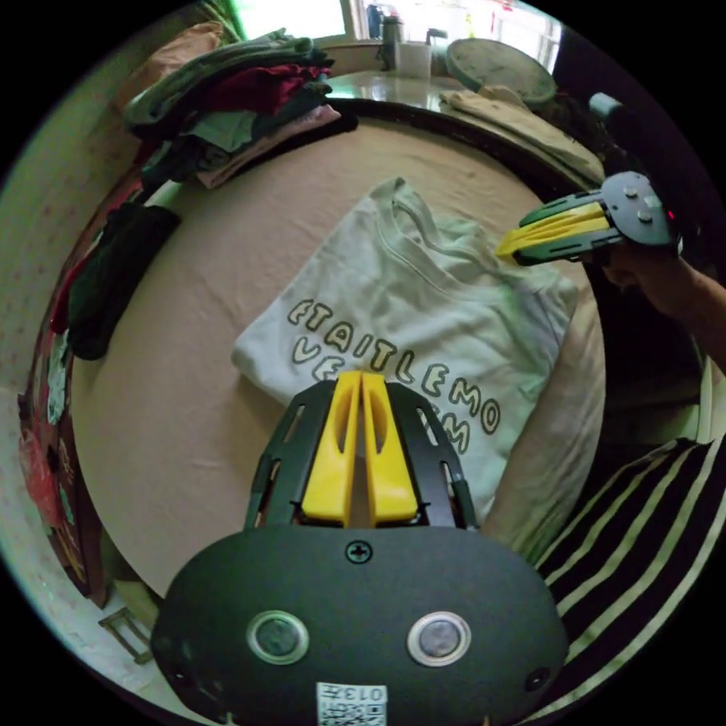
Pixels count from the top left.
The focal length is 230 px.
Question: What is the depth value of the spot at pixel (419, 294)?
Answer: 0.203 meters

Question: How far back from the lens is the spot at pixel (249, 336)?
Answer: 0.190 meters

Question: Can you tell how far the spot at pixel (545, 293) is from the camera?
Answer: 0.199 meters

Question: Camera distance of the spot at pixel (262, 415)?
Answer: 0.193 meters

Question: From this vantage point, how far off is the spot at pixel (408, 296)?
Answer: 0.203 meters

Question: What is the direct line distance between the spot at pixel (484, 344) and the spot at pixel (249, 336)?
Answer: 0.215 meters

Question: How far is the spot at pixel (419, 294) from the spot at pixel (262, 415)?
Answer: 0.184 meters

